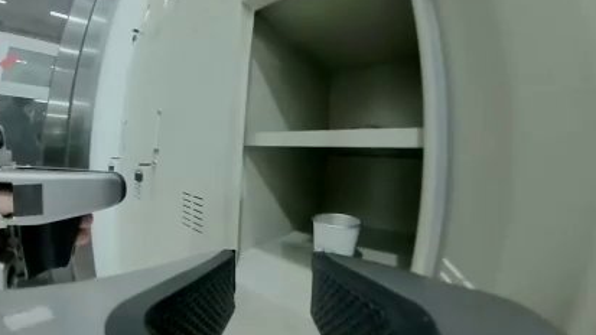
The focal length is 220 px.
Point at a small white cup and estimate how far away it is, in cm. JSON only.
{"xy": [338, 231], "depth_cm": 29.1}
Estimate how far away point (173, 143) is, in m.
0.406
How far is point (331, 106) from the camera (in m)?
0.641
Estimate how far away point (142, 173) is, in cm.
50.8
